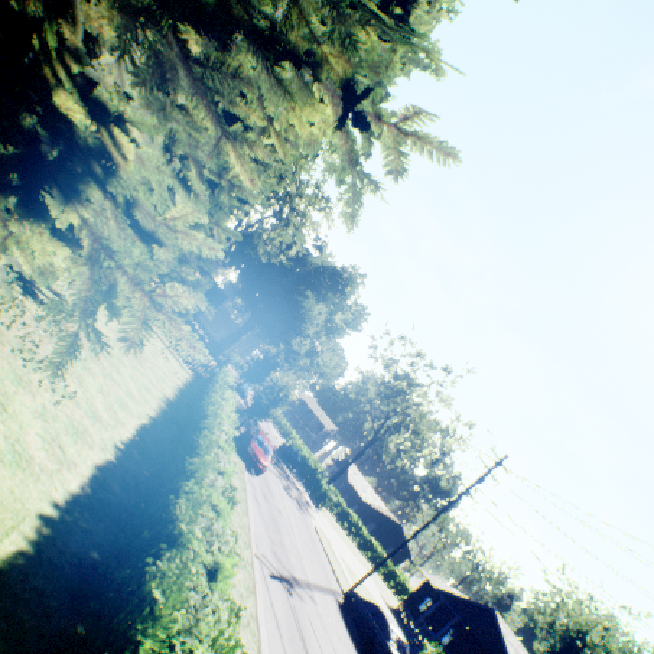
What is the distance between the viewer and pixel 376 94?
16.5 feet

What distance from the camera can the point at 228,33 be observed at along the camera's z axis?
406 cm

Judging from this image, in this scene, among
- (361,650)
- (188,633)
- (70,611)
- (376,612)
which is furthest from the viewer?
(376,612)

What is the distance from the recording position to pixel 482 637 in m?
31.8

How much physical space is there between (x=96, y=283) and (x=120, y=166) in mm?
1093

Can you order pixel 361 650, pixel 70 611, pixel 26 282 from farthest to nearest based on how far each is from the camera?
pixel 361 650 → pixel 26 282 → pixel 70 611

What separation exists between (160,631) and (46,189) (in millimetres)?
4118

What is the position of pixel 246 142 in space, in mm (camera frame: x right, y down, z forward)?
(-843, -1890, 4794)

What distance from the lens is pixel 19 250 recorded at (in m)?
4.27

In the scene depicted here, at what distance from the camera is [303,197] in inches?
2198

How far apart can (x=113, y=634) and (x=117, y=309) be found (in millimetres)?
4077

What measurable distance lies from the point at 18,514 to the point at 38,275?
385 cm

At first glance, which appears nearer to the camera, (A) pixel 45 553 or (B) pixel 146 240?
(B) pixel 146 240

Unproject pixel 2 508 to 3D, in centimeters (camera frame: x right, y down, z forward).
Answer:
(-425, 238, 575)

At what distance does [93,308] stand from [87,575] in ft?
14.7

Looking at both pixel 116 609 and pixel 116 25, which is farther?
pixel 116 609

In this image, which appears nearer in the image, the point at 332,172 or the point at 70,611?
the point at 332,172

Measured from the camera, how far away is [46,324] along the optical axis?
1211 cm

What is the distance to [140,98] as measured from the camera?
4.47 meters

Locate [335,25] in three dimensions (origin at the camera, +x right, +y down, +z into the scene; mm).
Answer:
(64, -2667, 4217)

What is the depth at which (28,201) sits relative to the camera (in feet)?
13.8

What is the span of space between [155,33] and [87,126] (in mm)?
1197

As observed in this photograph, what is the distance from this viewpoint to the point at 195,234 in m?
4.68
